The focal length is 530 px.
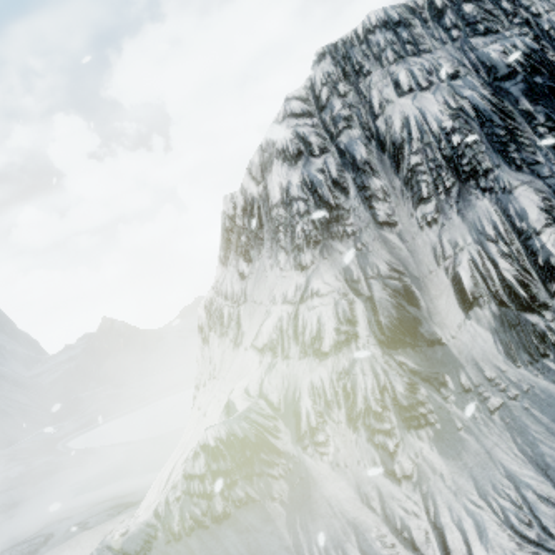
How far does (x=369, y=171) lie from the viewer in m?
5.28

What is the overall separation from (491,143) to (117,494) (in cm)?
707

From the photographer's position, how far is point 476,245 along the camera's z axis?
452 centimetres

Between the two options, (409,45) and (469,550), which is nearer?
(469,550)

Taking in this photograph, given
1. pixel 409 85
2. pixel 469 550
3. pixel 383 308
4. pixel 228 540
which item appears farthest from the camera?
pixel 409 85

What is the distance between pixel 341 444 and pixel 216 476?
2.88 ft

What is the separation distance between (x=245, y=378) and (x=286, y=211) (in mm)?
1719

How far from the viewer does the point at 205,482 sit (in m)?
3.46

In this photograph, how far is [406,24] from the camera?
244 inches

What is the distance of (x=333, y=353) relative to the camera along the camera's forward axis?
411 centimetres

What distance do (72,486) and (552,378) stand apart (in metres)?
9.27

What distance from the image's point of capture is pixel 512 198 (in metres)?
4.71

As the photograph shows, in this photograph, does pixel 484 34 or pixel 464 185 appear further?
pixel 484 34

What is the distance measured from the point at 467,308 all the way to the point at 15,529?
809 centimetres

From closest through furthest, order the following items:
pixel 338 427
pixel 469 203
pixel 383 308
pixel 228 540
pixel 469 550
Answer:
pixel 469 550 → pixel 228 540 → pixel 338 427 → pixel 383 308 → pixel 469 203

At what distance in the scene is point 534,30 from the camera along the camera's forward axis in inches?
228

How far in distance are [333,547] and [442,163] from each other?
133 inches

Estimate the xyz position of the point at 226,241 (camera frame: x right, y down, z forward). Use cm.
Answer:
(-63, -40, 630)

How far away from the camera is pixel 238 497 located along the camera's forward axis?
3404 millimetres

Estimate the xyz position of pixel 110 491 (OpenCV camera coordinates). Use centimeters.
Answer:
(-291, 373, 861)

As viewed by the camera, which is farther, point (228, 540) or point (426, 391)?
point (426, 391)

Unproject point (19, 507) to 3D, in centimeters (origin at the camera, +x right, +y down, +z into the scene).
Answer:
(-503, 450, 932)

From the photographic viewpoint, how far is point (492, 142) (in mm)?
4983
